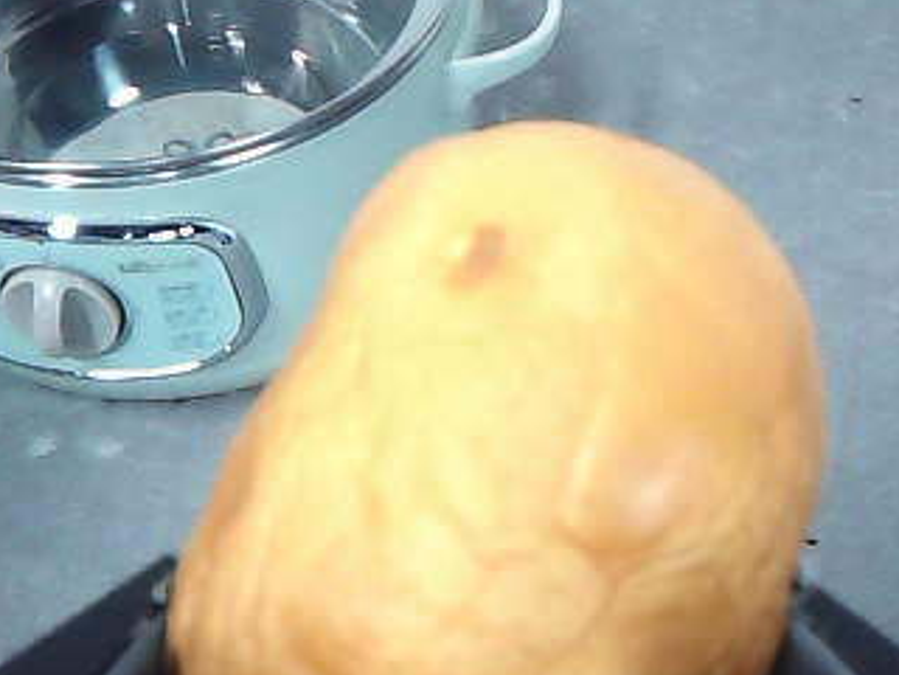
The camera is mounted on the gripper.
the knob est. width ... 4 cm
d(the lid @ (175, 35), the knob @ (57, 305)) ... 19 cm
